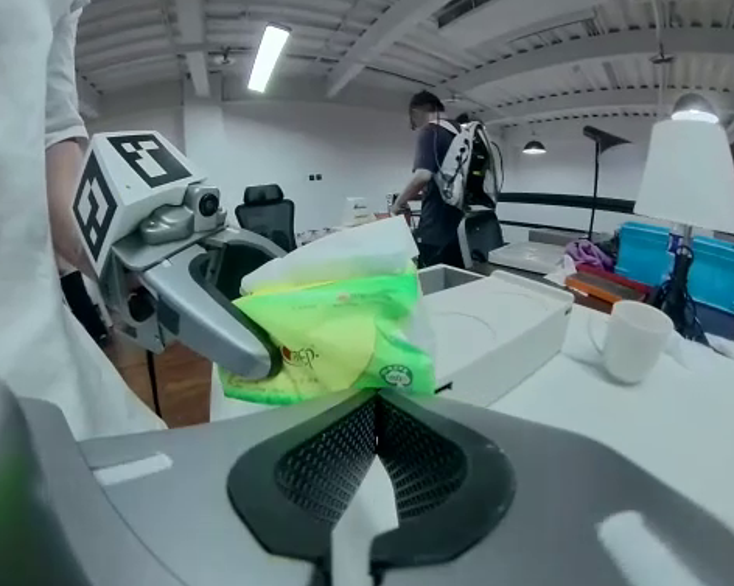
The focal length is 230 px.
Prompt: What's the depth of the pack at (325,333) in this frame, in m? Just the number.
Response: 0.11

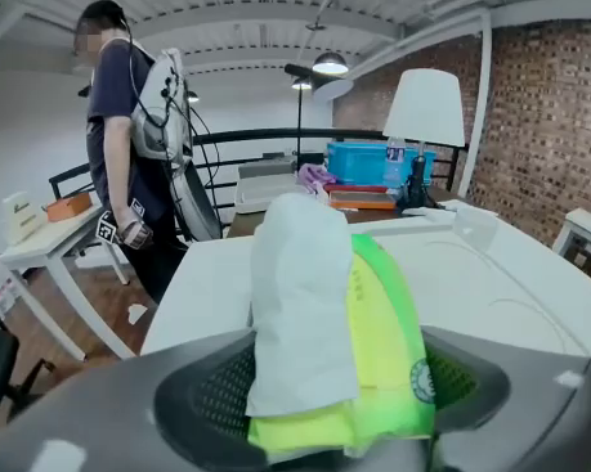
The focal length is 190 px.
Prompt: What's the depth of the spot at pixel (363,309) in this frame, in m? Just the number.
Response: 0.09

